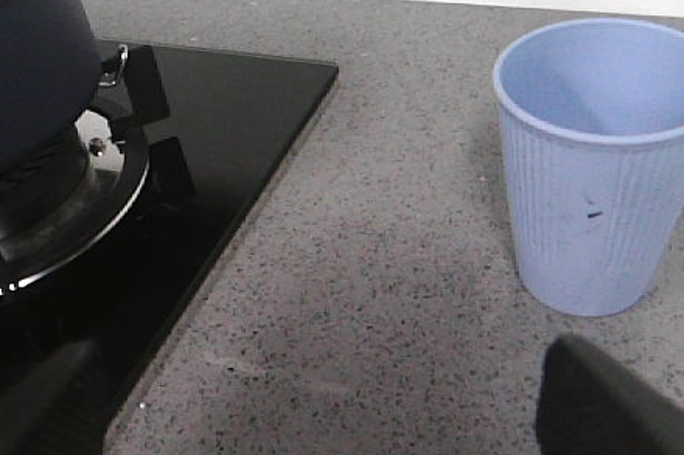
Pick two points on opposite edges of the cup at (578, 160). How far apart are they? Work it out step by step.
Actual size ≈ 12.2 cm
Opposite edges: (524, 285), (639, 20)
Size in the image = √((639 - 524)² + (285 - 20)²) = 289 px
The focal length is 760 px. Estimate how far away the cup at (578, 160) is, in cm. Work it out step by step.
Distance = focal length × actual size / size in the image = 760 × 12.2 / 289 = 32.1 cm
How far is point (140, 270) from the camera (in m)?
0.382
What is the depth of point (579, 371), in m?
0.102
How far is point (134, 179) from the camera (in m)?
0.431
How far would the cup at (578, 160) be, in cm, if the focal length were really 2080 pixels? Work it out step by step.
Distance = focal length × actual size / size in the image = 2080 × 12.2 / 289 = 87.8 cm
